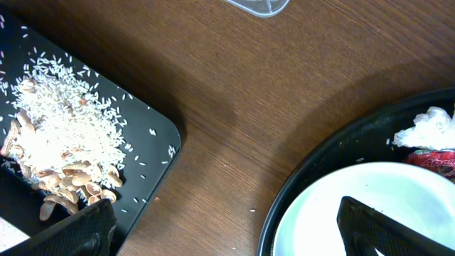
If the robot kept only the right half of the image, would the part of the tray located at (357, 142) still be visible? Yes.
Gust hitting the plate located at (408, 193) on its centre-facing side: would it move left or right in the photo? Right.
